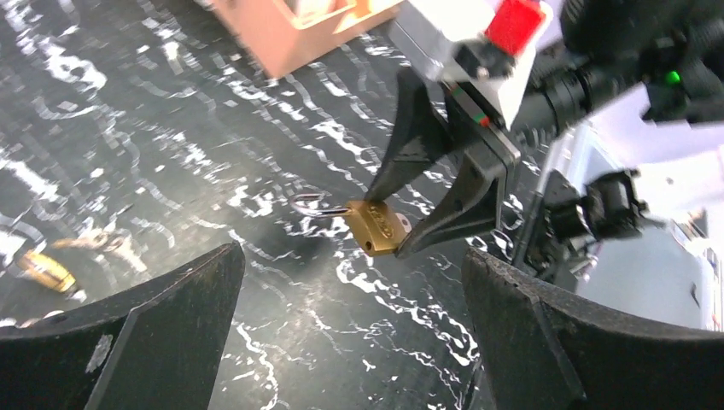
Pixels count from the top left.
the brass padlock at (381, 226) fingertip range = 137 mm
